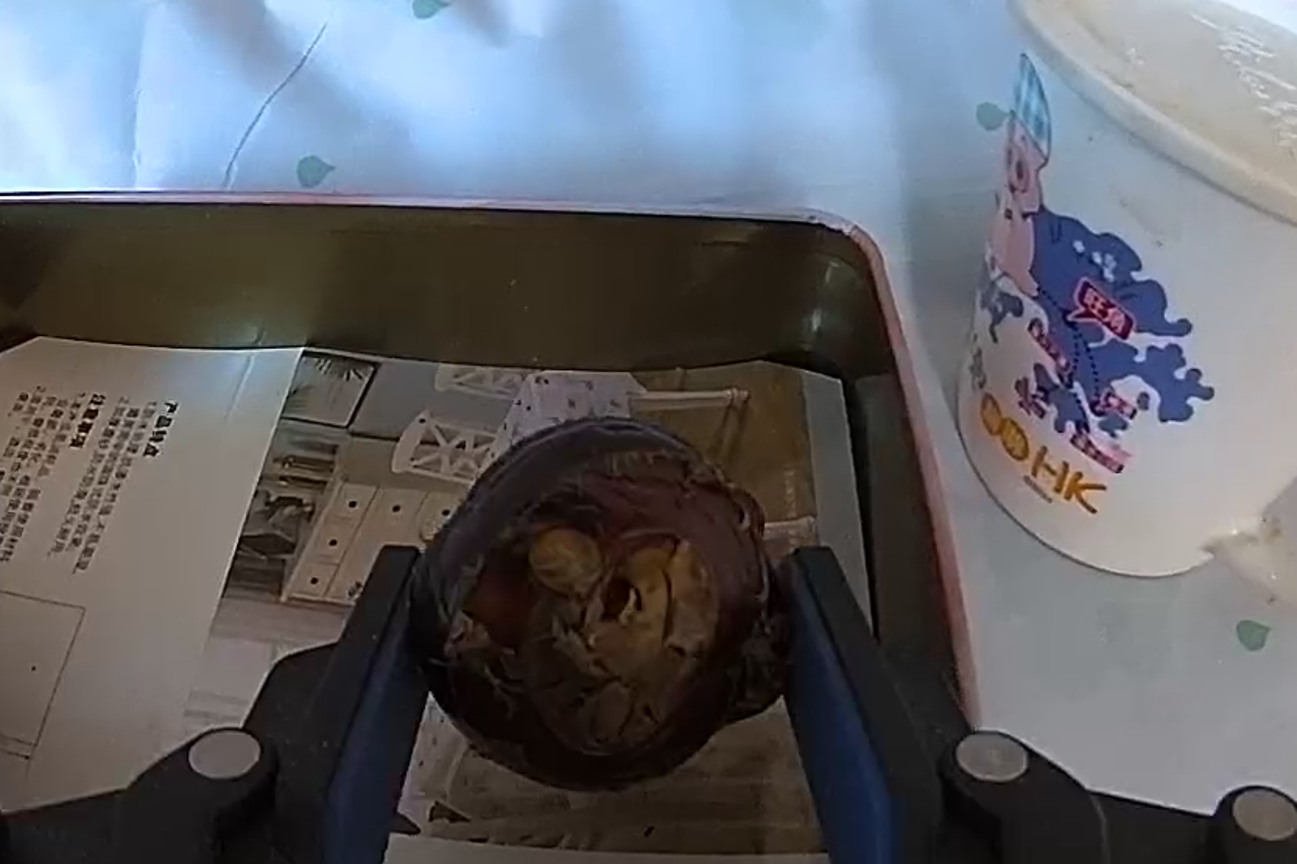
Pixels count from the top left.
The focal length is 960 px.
**Question:** If this photo were mirrored top-to-bottom, would the white mug at pixel (1249, 204) appear on the left or right of the dark brown rough root-like fruit at pixel (600, 618)?
A: left
B: right
**Answer:** B

**Question:** Is the white mug at pixel (1249, 204) closer to the right or left edge of the photo?
A: right
B: left
**Answer:** A

**Question:** If this photo were rotated 180 degrees, which would then sit nearer the bottom edge, the dark brown rough root-like fruit at pixel (600, 618) or the white mug at pixel (1249, 204)?
A: the white mug
B: the dark brown rough root-like fruit
**Answer:** A

**Question:** Going from the bottom of the image toward the top, which do you get to later: the dark brown rough root-like fruit at pixel (600, 618) or the white mug at pixel (1249, 204)?
A: the dark brown rough root-like fruit
B: the white mug
**Answer:** B

